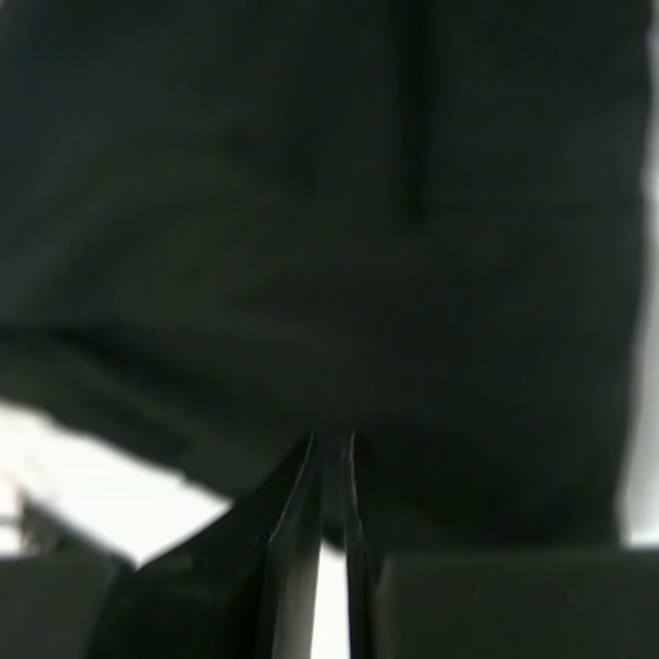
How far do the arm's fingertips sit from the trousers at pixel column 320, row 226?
About 0.099 m.
